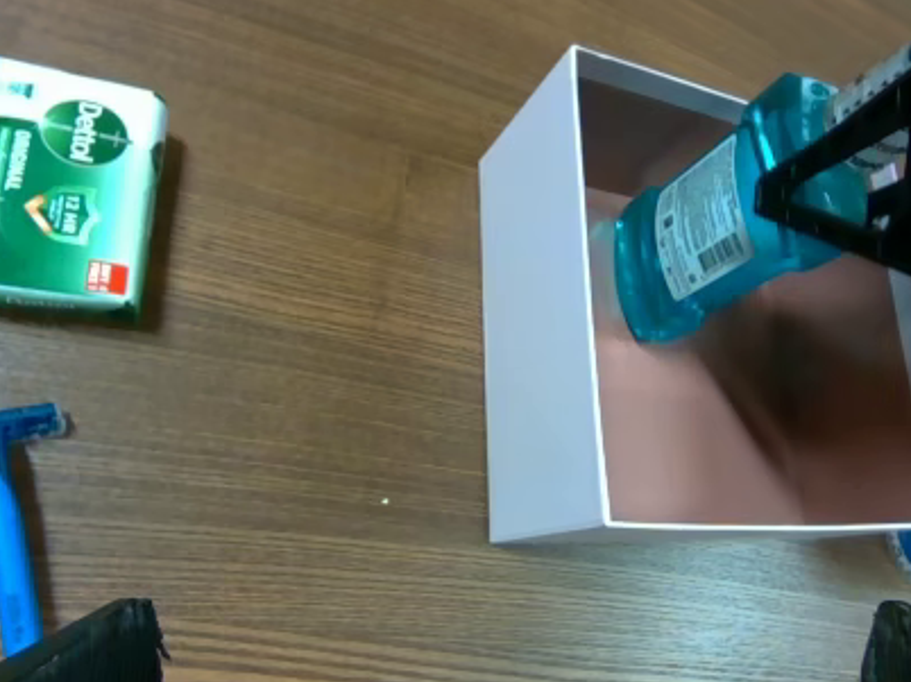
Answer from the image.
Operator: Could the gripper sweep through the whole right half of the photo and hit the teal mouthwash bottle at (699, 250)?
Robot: yes
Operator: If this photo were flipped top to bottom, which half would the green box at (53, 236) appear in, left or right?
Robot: left
